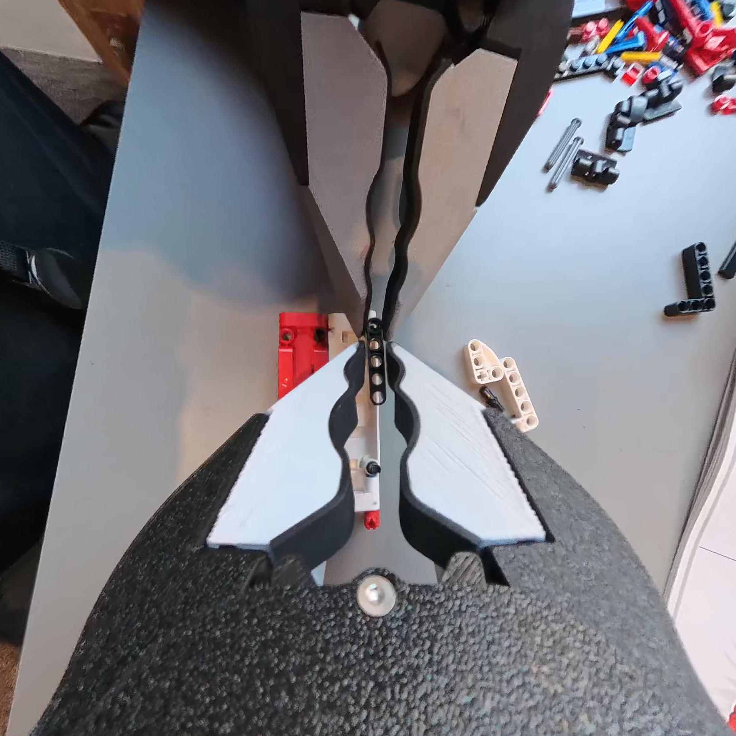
Operator: Can you tell how far the black beam at (376, 366) is from the camera?
[a] 14.4 centimetres
[b] 46.9 centimetres
[c] 26.0 centimetres
Robot: [a] 14.4 centimetres
Operator: Between the black beam at (376, 366) and pixel (580, 132), how far is it?
[a] 9.4 centimetres
[b] 4.7 centimetres
[c] 18.8 centimetres
Robot: [c] 18.8 centimetres
Operator: Find the depth of pixel (240, 151).
[a] 13.0 centimetres
[b] 18.8 centimetres
Robot: [b] 18.8 centimetres
Operator: Determine whether pixel (514, 310) is positioned at a distance of less than 40 centimetres from the camera.
[a] Yes
[b] No
Robot: [a] Yes
Operator: What's the depth of pixel (655, 396) in this frame?
[a] 18.1 centimetres
[b] 10.4 centimetres
Robot: [a] 18.1 centimetres
